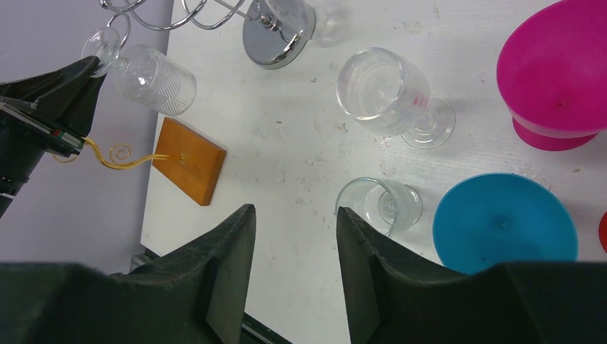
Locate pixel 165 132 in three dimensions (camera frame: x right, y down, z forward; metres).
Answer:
(-0.311, -0.088, 0.710)

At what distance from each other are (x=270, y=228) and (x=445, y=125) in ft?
1.046

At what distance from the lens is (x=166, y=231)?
71.9cm

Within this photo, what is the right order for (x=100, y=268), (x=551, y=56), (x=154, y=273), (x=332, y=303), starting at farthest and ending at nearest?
(x=100, y=268) > (x=332, y=303) > (x=551, y=56) > (x=154, y=273)

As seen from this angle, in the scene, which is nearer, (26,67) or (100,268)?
(26,67)

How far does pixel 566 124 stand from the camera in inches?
7.40

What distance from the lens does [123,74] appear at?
1.129 ft

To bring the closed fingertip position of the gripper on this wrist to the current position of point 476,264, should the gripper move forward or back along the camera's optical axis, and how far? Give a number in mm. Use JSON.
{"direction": "forward", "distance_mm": 75}

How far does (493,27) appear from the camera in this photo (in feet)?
1.160

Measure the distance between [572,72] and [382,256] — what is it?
0.212 metres

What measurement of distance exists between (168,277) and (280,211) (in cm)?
46.3

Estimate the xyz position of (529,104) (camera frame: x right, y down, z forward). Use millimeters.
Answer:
(151, -44, 203)

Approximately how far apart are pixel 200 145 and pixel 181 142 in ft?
0.223

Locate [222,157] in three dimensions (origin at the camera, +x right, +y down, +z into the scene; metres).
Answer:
(-0.153, -0.028, 0.608)

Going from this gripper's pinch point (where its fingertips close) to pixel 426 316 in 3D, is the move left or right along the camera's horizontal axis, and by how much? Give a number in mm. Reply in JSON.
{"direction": "right", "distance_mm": 24}

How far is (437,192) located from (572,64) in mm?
205

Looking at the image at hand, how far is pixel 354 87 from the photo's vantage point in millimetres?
254

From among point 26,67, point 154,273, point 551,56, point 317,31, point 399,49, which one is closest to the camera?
point 154,273

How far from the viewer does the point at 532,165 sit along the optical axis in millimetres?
327

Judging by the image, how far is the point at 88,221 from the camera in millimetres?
696

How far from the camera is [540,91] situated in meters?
0.204

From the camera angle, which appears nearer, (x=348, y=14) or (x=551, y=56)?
(x=551, y=56)

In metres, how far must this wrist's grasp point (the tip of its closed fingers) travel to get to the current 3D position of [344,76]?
0.152

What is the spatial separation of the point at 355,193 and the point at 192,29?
581mm

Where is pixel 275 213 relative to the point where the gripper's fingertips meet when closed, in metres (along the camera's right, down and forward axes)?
(-0.041, 0.054, 0.381)

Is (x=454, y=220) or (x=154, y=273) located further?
(x=454, y=220)

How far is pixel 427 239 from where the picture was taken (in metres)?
0.385
